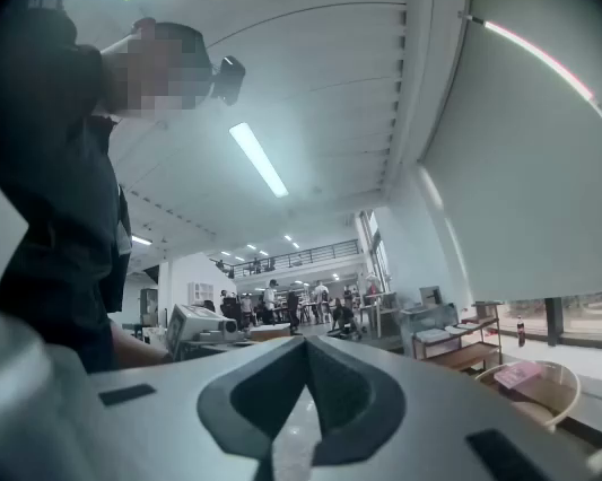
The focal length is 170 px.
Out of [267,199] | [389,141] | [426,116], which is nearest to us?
[426,116]

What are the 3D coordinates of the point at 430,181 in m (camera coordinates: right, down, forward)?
(1.556, -0.740, 1.728)

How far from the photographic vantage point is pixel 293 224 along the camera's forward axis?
3.156m

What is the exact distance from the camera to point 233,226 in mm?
3422

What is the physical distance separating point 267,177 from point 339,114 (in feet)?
3.363

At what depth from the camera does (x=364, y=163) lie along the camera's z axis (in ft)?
7.360

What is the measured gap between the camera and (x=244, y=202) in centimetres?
273.5

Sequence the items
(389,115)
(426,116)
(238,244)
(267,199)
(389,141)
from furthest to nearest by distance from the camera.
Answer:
(238,244) → (267,199) → (389,141) → (389,115) → (426,116)

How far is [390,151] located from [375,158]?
0.727 feet

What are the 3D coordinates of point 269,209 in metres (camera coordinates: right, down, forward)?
(-0.568, -0.563, 3.052)

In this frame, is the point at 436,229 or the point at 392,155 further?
the point at 392,155

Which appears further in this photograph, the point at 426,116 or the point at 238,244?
the point at 238,244

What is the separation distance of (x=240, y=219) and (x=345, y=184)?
6.604 ft

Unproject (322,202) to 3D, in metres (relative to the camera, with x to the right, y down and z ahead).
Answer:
(0.393, -0.700, 3.116)

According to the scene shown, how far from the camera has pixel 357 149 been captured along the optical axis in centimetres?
200.6

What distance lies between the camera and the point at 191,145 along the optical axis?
1.575 metres

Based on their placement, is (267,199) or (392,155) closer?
(392,155)

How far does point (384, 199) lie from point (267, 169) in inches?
83.86

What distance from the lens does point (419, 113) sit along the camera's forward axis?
4.229 feet

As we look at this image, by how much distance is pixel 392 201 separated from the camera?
8.747 feet

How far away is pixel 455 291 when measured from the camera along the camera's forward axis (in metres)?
1.318

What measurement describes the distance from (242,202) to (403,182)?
2.442 metres

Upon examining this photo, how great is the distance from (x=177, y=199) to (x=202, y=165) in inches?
33.88
